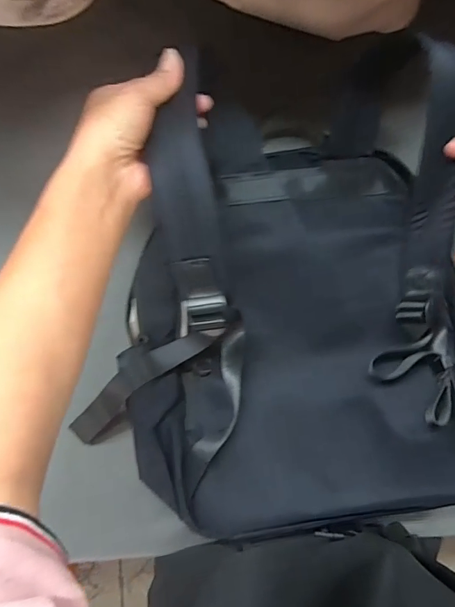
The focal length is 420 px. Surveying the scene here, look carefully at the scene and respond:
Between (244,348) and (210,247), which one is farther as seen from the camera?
(244,348)

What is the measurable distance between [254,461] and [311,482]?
0.171ft

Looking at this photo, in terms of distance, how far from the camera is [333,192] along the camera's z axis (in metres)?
0.410

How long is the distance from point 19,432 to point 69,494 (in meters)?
0.245

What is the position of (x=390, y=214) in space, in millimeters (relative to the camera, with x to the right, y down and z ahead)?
(160, -84, 398)

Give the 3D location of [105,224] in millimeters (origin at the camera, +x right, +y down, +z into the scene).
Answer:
(-77, -49, 287)

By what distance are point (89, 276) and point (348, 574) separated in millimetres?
259

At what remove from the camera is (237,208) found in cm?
40.0

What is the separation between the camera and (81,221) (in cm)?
27.3

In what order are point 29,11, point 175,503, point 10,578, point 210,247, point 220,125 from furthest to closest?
1. point 29,11
2. point 220,125
3. point 175,503
4. point 210,247
5. point 10,578

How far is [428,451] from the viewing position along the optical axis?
35.0 centimetres

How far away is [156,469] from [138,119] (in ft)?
0.926

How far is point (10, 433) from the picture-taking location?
0.726 feet

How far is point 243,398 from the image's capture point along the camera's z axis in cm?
37.6

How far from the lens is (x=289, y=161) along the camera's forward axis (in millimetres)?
434

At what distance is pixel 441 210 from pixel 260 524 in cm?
31.3

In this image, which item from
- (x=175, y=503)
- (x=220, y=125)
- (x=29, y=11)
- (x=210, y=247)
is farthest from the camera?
(x=29, y=11)

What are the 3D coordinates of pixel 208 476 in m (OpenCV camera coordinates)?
(-0.015, 0.153, 0.362)

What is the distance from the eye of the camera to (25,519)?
0.687ft

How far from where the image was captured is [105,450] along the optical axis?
461mm

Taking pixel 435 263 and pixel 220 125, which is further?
pixel 220 125

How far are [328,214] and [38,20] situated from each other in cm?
35.4
